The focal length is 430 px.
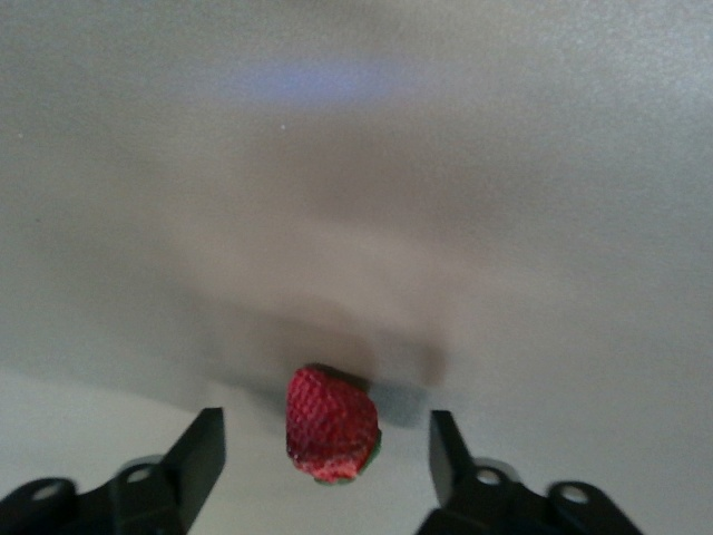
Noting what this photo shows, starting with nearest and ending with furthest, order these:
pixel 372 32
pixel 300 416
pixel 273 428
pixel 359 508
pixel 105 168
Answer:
1. pixel 372 32
2. pixel 105 168
3. pixel 300 416
4. pixel 273 428
5. pixel 359 508

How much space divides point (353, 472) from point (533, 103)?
0.12m

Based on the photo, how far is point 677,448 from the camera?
162 mm

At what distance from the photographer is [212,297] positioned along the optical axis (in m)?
0.14

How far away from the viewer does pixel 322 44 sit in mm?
105

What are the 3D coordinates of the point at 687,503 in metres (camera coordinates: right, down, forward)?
(0.135, 0.096, 0.176)

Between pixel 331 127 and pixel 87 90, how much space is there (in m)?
0.07

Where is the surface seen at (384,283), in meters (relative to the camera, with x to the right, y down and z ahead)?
(0.008, 0.005, 0.137)

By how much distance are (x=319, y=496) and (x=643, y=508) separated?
0.14 m

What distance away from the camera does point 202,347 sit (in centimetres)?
15.5

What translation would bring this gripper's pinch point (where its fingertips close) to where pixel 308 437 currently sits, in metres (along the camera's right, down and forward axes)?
(-0.006, -0.005, -0.024)

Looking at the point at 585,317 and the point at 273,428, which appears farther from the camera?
the point at 273,428

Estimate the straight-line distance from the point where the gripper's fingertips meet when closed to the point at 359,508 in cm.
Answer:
5.8

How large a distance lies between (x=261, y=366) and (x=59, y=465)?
12.1cm

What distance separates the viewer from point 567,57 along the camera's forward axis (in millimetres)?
102

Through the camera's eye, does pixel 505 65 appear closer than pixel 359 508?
Yes

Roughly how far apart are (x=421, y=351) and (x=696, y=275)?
8.6cm

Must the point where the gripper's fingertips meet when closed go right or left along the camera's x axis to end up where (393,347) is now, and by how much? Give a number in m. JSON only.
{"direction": "right", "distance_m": 0.023}

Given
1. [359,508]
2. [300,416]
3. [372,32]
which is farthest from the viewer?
[359,508]

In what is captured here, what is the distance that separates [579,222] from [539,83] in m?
0.04

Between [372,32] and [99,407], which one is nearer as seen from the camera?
[372,32]

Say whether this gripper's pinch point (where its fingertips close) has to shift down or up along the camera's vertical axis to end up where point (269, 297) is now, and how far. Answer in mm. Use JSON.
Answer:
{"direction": "up", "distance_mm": 51}

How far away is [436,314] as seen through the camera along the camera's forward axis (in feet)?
0.46

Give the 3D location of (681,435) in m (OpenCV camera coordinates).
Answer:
(0.119, 0.062, 0.159)

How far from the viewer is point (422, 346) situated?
148mm

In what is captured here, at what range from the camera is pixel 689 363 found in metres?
0.14

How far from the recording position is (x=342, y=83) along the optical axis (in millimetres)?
109
